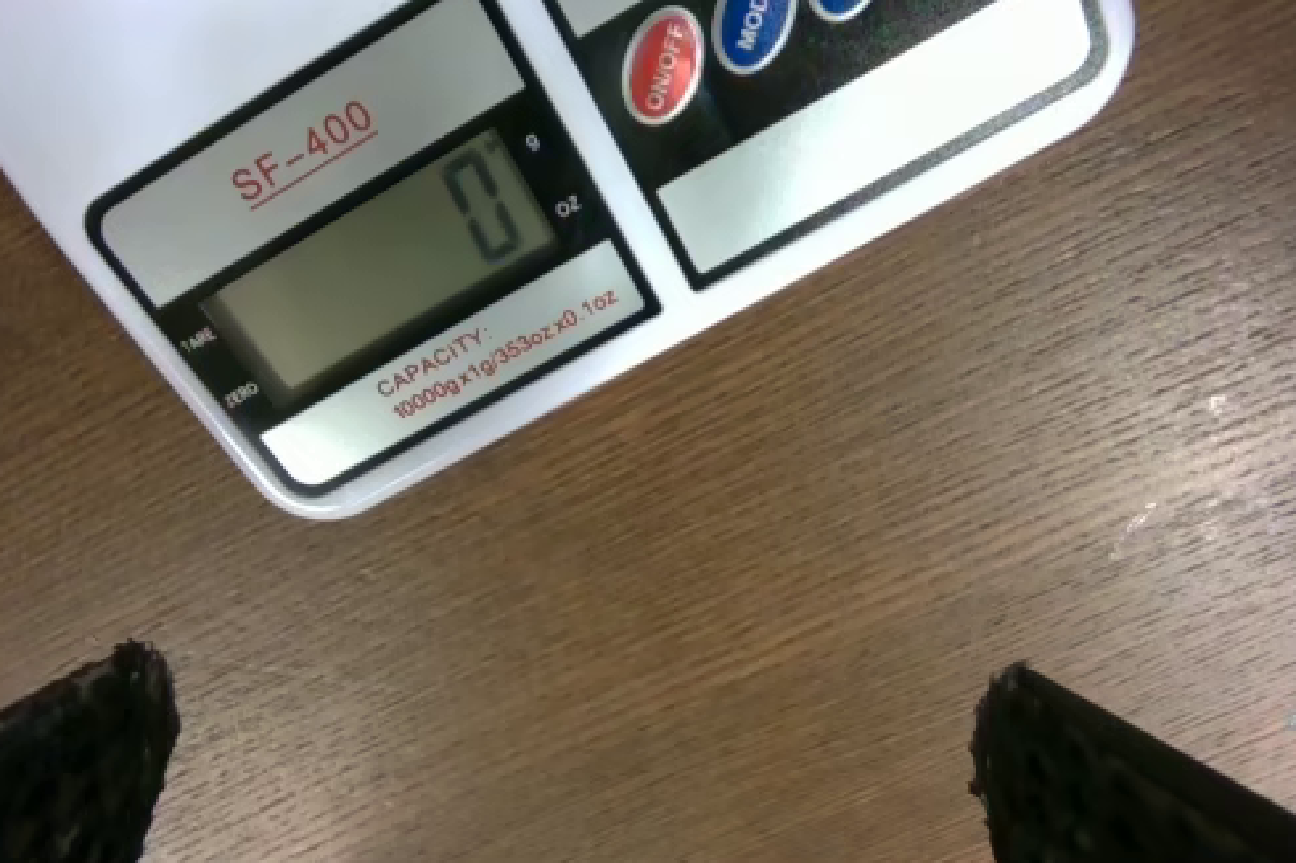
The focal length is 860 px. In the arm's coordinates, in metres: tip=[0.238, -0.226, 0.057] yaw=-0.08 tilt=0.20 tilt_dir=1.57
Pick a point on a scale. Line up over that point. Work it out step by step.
Scale: at (416, 162)
Where the gripper would land: (592, 494)
Error right in the picture ≈ -0.026 m
Error up in the picture ≈ 0.059 m
Picture right, in the arm's axes = (cos(yaw), sin(yaw)) = (cos(-0.08), sin(-0.08)) = (0.997, -0.080)
Picture up, in the arm's axes = (-sin(yaw), cos(yaw)) = (0.080, 0.997)
Move = error right × picture right + error up × picture up = -0.026 × (0.997, -0.080) + 0.059 × (0.080, 0.997) = (-0.021, 0.061) m
Target = tip + move = (0.238, -0.226) + (-0.021, 0.061) = (0.217, -0.165) m
Length of the move = √((-0.021)² + 0.061²) = 0.065 m
Lined up before moving (within 0.02 m)? 0.065 ≥ 0.02, so no
